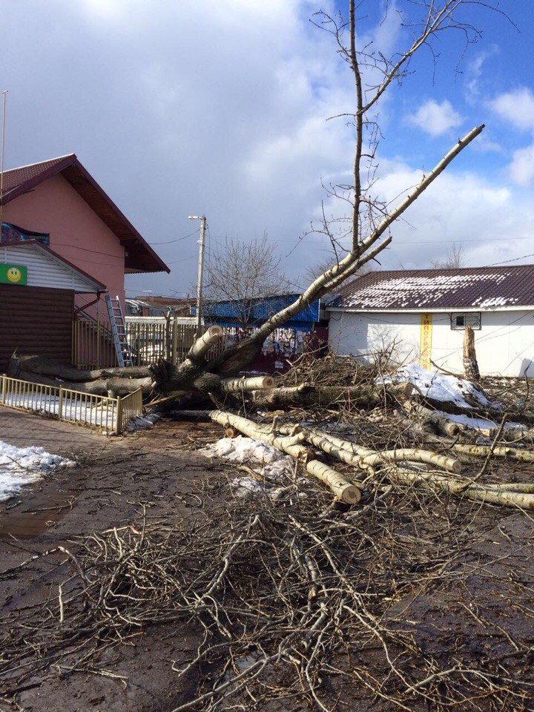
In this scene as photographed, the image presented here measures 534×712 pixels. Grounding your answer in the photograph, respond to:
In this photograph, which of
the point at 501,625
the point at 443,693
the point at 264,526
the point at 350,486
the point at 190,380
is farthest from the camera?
the point at 190,380

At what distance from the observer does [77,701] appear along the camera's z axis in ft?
9.54

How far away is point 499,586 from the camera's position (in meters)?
4.16

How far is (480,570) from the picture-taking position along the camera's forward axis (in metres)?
4.40

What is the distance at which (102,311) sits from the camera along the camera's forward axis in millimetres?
18281

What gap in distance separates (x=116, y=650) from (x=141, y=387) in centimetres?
757

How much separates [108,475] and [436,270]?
942 inches

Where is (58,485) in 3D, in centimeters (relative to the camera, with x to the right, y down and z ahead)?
(-253, 157, 654)

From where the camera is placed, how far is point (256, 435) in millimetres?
8609

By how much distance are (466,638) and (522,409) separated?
7042 mm

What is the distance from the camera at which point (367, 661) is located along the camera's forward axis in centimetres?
327

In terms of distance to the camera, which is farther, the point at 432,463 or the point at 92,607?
the point at 432,463

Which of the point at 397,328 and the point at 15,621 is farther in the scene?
the point at 397,328

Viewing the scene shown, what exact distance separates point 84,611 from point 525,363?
66.7 feet

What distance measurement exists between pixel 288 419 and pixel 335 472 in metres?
3.21

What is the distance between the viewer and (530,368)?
20.6 meters

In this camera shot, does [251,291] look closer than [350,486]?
No

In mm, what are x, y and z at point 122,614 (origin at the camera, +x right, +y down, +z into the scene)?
(-978, 1753, 3660)

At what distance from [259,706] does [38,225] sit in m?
17.4

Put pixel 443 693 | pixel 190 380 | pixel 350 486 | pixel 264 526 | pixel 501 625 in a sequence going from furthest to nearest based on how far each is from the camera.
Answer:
1. pixel 190 380
2. pixel 350 486
3. pixel 264 526
4. pixel 501 625
5. pixel 443 693

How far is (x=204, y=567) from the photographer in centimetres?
431

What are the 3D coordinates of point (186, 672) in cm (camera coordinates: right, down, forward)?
(-47, 186, 317)

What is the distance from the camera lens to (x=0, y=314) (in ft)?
44.3
